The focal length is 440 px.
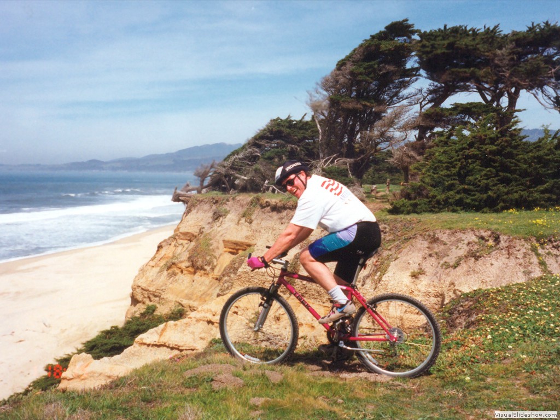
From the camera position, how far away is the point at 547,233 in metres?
8.24

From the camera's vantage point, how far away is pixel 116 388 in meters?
4.25

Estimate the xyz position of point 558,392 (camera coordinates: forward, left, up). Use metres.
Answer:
(3.70, -2.36, -1.55)

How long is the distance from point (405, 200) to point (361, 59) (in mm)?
10406

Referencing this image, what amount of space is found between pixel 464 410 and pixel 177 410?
2.38 metres

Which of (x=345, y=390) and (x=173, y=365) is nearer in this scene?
(x=345, y=390)

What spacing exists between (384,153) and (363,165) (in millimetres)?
1110

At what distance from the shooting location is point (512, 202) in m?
11.1

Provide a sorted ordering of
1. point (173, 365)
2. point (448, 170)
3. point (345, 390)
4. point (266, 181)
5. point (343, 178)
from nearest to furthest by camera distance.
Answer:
point (345, 390)
point (173, 365)
point (448, 170)
point (343, 178)
point (266, 181)

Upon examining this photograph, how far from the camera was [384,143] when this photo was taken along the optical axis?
61.2 ft

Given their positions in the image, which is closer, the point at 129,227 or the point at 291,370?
the point at 291,370

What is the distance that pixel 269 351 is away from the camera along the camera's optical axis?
5172 mm

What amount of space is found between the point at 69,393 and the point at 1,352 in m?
12.0

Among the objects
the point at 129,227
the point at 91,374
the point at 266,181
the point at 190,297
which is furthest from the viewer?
the point at 129,227

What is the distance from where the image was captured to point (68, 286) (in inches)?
813

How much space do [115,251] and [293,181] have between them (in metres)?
26.4

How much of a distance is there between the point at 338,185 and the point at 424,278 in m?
4.69

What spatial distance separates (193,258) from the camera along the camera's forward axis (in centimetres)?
1553

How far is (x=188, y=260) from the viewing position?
15797 mm

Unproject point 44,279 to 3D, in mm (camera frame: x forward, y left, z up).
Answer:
(21750, 11720, -3471)

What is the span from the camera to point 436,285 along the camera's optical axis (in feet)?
26.7

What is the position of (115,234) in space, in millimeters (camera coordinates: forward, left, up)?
(36000, 13540, -2050)

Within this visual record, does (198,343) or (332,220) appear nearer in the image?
(332,220)
